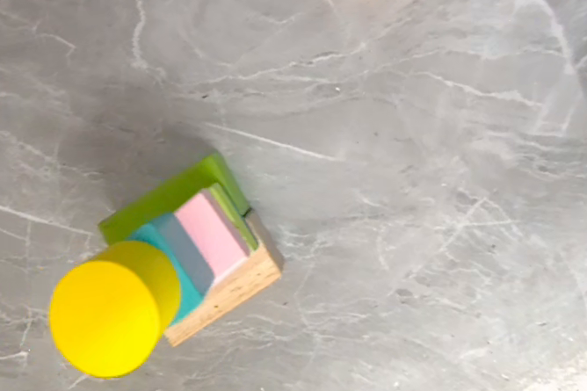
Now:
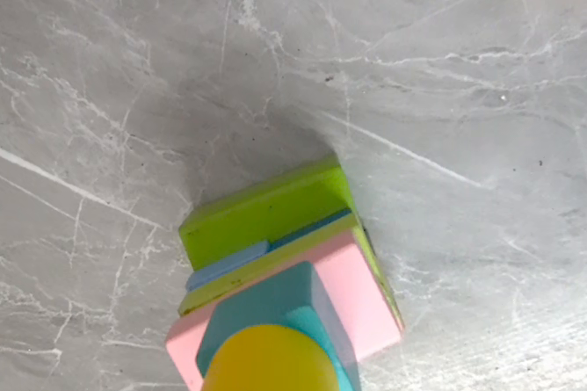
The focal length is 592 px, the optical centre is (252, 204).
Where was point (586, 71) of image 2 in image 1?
[395, 58]
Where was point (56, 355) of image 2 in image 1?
[23, 357]
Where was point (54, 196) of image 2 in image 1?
[7, 223]
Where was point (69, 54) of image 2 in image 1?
[7, 111]
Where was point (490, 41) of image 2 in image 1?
[320, 48]
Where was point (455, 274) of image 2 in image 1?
[329, 233]
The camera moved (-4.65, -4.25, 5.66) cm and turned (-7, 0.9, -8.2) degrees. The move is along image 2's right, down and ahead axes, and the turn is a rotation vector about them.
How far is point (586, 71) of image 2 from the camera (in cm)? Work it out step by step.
In image 1: (395, 58)
Lens distortion: small, but non-square pixels can throw off triangulation
Estimated depth ≈ 21.1 cm
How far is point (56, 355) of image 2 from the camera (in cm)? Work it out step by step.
In image 1: (23, 357)
Lens distortion: small, but non-square pixels can throw off triangulation
Estimated depth ≈ 25.5 cm
